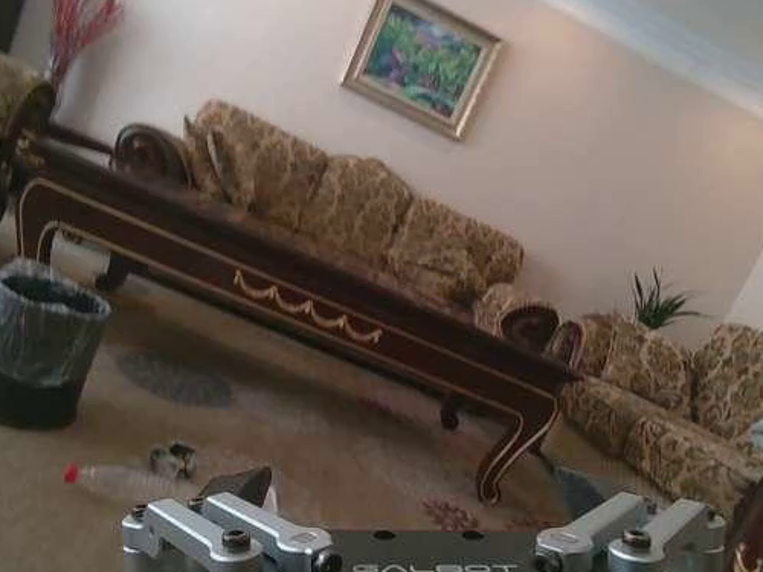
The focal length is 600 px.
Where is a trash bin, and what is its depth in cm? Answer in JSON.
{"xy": [41, 328], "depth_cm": 113.5}
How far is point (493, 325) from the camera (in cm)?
285.9
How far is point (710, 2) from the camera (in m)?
3.204
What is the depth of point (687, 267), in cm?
391.3
